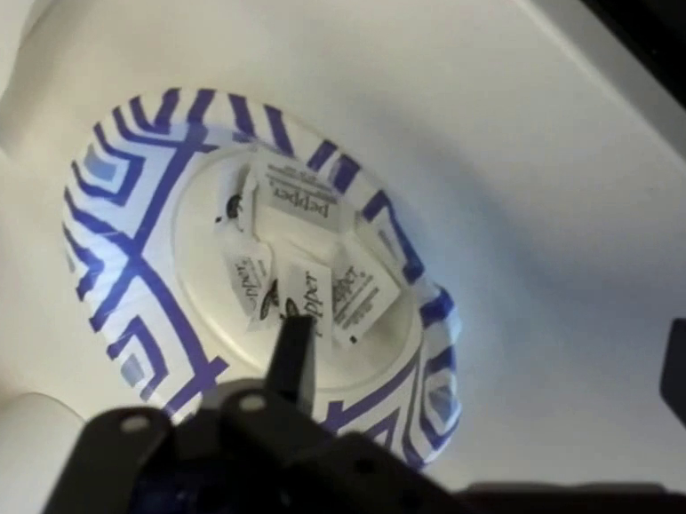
Guess how far pixel [22, 250] is from the lens.
A: 5.7 inches
B: 12.1 inches
B
Please tell me the depth of pixel [277, 156] as seen from the camera.
A: 4.4 inches
B: 8.2 inches
C: 15.5 inches
D: 2.3 inches
B
Could you work out the distance between pixel [481, 311] and pixel [214, 53]?
A: 7.5 inches
B: 4.8 inches
C: 11.9 inches
B
Can you tell me which is farther away, pixel [79, 195] or pixel [56, 466]?
A: pixel [56, 466]
B: pixel [79, 195]
A
Which of pixel [69, 101] and pixel [214, 53] is at the front, depth-wise?
A: pixel [214, 53]
B: pixel [69, 101]
A
How far does the camera sit from pixel [481, 311]?
A: 8.3 inches
B: 5.9 inches
C: 11.7 inches
A
Distance between pixel [79, 195] and pixel [277, 156] please
A: 1.0 inches
B: 2.8 inches
C: 0.6 inches
D: 1.7 inches
B
